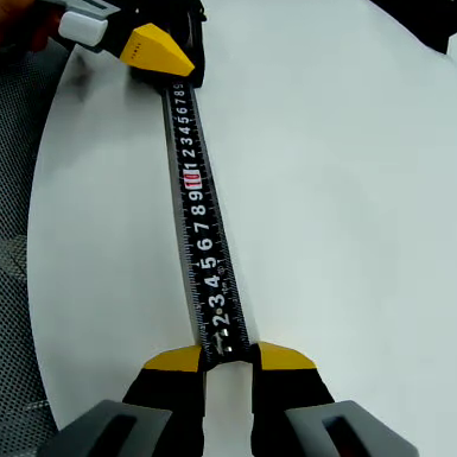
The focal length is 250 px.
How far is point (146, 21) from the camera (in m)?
0.121
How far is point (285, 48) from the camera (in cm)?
20.4
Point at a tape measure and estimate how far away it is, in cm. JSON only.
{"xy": [204, 251], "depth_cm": 12.5}
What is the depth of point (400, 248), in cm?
14.4
